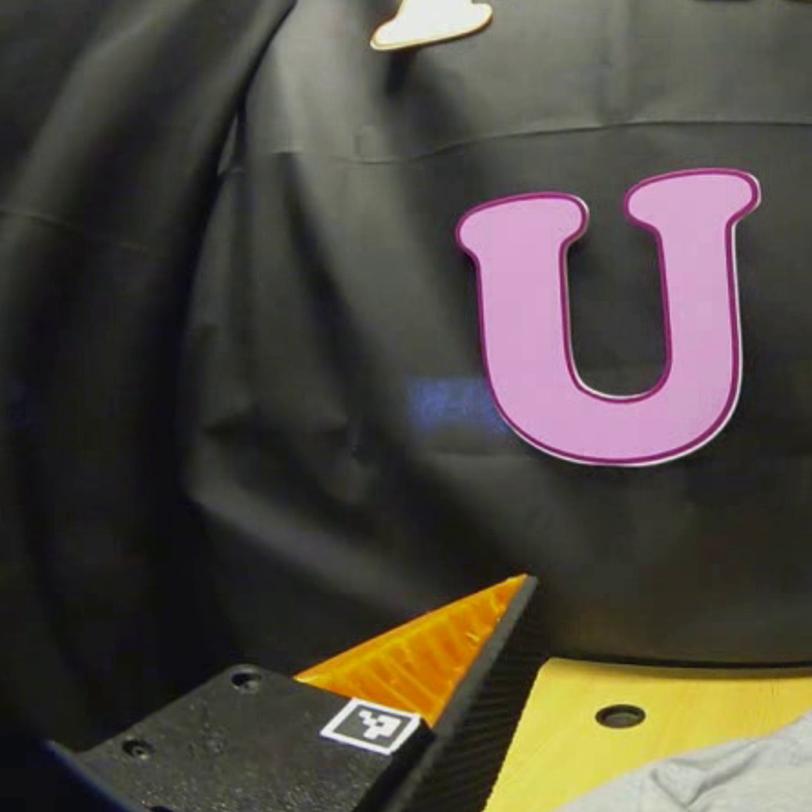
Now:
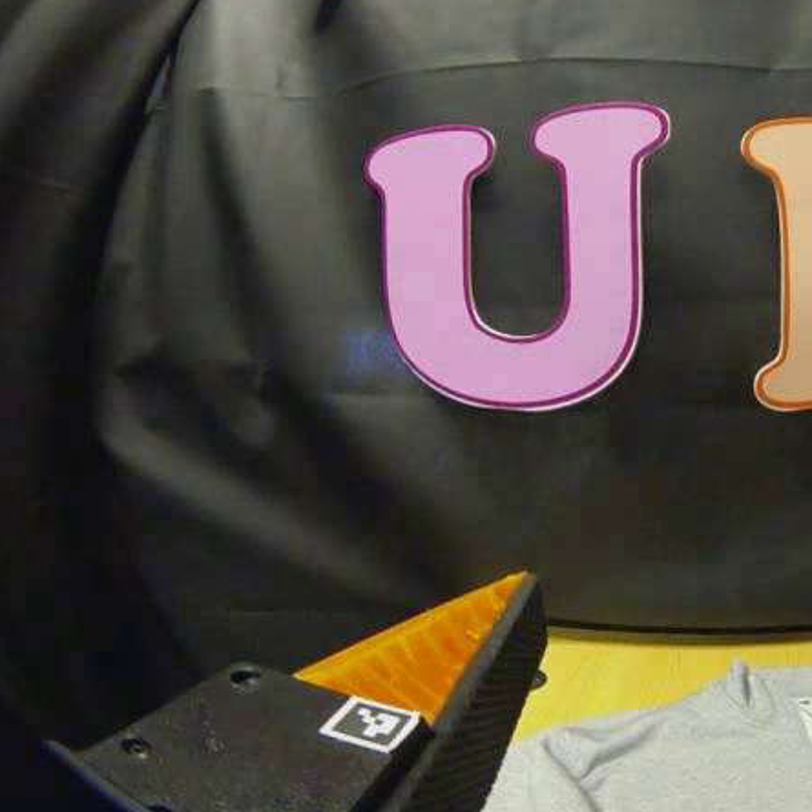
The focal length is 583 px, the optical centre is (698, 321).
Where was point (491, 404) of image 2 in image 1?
[595, 461]
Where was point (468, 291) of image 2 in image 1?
[568, 354]
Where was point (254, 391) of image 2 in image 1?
[351, 450]
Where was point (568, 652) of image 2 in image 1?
[665, 689]
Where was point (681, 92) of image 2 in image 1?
[761, 152]
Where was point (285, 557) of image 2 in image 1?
[383, 607]
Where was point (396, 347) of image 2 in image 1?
[498, 409]
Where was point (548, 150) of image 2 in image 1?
[642, 217]
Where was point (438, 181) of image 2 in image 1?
[533, 248]
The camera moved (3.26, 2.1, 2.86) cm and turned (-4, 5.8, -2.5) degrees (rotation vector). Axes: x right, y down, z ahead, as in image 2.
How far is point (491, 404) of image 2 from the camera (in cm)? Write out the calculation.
In image 1: (595, 461)
Lens distortion: too large to triangulate
Depth ≈ 53.6 cm
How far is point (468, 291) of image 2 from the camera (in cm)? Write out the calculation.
In image 1: (568, 354)
Lens distortion: too large to triangulate
Depth ≈ 53.4 cm
